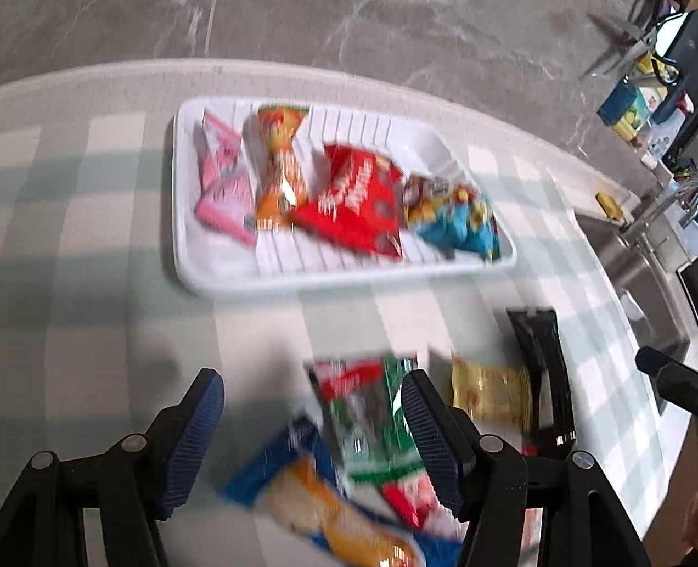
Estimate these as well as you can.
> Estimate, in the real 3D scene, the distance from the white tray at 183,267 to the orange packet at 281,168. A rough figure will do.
0.12 m
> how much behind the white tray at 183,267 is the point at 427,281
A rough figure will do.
0.09 m
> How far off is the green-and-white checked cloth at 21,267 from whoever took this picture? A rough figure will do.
0.16 m
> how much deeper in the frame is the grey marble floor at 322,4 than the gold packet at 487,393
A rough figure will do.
0.04 m
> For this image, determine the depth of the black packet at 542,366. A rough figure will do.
0.25 m
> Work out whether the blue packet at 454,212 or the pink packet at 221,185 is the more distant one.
The blue packet
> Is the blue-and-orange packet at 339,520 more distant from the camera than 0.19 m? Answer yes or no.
No
